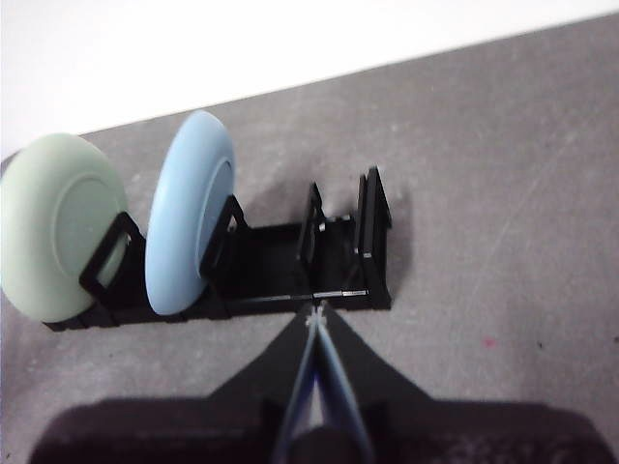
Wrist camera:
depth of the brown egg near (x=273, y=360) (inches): Can't see any brown egg.
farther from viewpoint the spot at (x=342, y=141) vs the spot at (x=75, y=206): spot at (x=342, y=141)
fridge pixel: Not in view.
